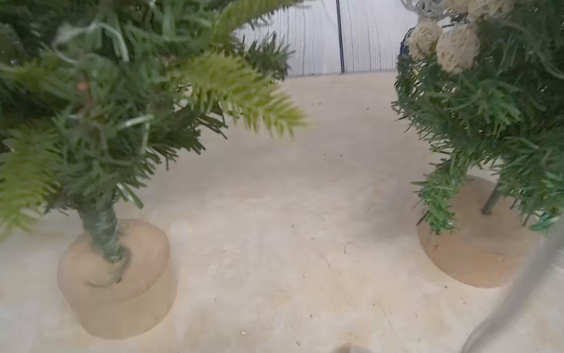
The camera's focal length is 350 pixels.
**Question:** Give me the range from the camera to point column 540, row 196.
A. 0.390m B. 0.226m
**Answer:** B. 0.226m

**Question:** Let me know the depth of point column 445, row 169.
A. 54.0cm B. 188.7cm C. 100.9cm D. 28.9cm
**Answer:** D. 28.9cm

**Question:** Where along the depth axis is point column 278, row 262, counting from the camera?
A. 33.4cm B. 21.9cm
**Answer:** A. 33.4cm

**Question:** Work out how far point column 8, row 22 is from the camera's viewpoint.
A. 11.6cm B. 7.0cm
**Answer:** A. 11.6cm

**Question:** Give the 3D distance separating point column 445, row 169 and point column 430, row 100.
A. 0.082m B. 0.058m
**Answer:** B. 0.058m

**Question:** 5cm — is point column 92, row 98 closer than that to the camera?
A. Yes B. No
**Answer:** B. No

